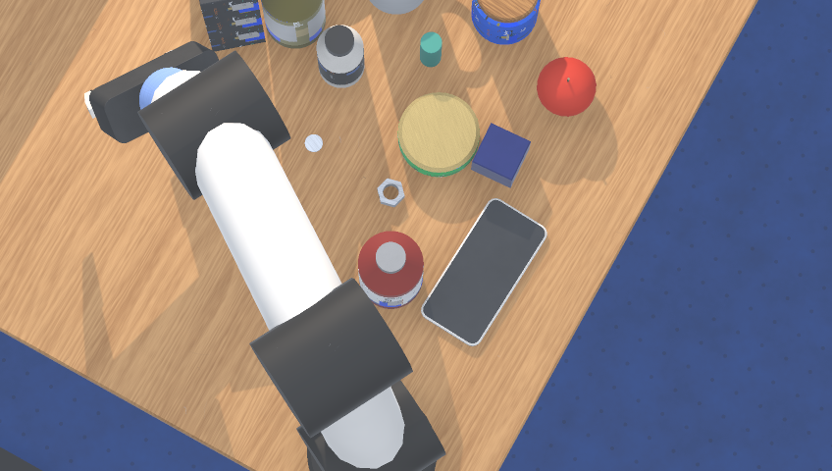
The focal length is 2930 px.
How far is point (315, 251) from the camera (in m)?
2.666
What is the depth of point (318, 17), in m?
3.008
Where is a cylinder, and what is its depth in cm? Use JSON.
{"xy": [431, 49], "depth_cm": 302.1}
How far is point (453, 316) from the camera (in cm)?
303.6
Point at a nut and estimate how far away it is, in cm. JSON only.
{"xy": [394, 184], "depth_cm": 305.3}
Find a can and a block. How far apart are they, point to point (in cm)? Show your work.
Can: at (439, 134), depth ~ 303.9 cm
Block: at (500, 155), depth ~ 302.5 cm
Difference across the image ~ 6.7 cm
Depth difference = 303.9 - 302.5 = 1.4 cm
Total distance = sqrt(difference across the image**2 + depth difference**2) = sqrt(6.7**2 + 1.4**2) = 6.8 cm
